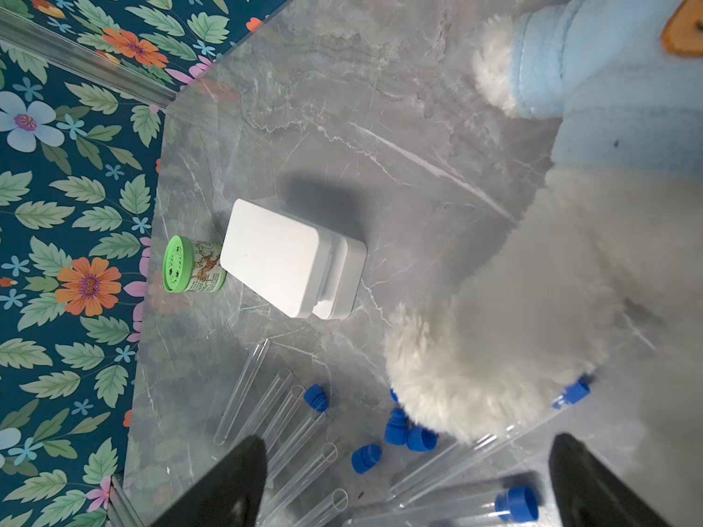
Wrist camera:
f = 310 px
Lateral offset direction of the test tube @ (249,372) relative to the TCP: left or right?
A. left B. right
A. left
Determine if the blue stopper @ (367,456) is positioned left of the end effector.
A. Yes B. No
A. Yes
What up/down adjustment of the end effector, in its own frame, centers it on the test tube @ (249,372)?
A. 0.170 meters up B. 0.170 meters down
B. 0.170 meters down
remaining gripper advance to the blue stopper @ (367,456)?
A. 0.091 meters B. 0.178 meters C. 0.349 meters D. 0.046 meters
A. 0.091 meters
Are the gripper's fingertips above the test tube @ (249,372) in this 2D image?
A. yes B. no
B. no
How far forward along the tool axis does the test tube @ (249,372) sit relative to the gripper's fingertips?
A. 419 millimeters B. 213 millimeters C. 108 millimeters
B. 213 millimeters
